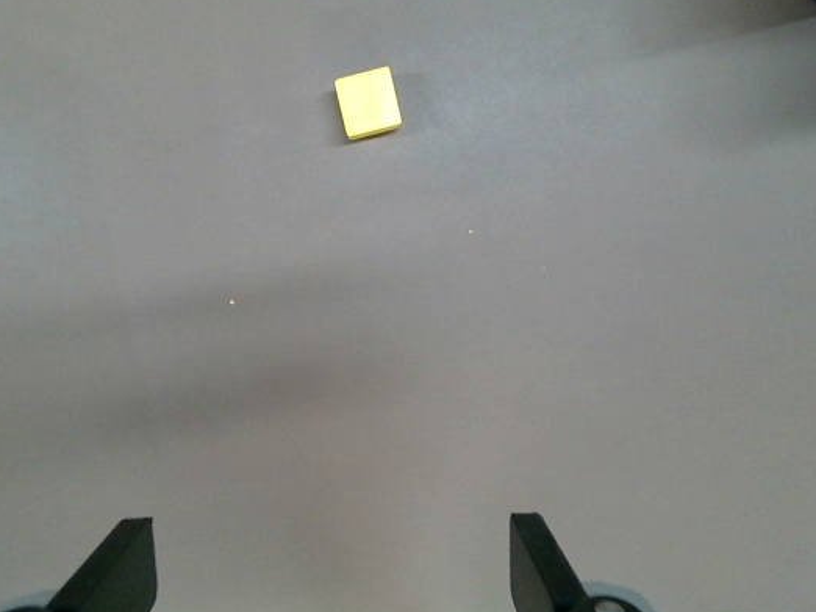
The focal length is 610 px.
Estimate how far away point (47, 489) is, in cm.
64.5
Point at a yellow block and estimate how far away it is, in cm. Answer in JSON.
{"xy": [368, 102], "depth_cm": 52.2}
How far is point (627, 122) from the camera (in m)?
0.567
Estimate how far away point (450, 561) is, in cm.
65.9
